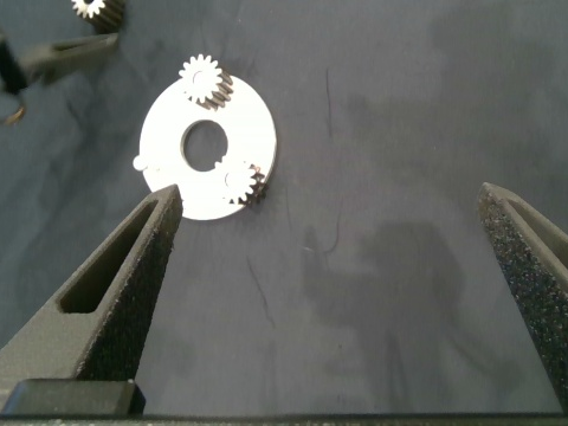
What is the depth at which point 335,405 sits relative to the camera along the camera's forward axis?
33.3 cm

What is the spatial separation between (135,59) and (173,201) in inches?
13.11

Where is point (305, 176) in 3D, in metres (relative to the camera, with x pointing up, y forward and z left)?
(0.032, 0.342, -0.020)

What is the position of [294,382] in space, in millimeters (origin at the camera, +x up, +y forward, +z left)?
(-152, 343, -9)

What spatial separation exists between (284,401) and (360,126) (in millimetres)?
254

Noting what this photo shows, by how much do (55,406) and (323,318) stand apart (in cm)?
29.0

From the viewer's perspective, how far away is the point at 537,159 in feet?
0.953

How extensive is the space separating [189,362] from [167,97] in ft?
0.843

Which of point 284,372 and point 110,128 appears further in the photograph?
point 110,128

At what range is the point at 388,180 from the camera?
12.68 inches

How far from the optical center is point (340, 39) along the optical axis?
334 mm

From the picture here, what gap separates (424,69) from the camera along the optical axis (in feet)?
1.032

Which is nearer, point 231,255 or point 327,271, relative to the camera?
point 327,271

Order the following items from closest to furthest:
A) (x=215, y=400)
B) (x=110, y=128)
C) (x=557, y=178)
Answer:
(x=557, y=178) → (x=215, y=400) → (x=110, y=128)

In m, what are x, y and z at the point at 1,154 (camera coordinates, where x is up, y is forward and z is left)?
(0.066, 0.439, 0.318)

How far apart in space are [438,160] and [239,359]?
25.0 centimetres

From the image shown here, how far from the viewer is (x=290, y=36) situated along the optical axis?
347 millimetres

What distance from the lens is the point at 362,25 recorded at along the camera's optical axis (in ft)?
1.078

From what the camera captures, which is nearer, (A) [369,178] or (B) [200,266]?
(A) [369,178]

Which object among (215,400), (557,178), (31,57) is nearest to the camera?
(557,178)

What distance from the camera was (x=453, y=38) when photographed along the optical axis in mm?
308

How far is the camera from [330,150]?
336 millimetres

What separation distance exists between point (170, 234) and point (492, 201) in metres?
0.099
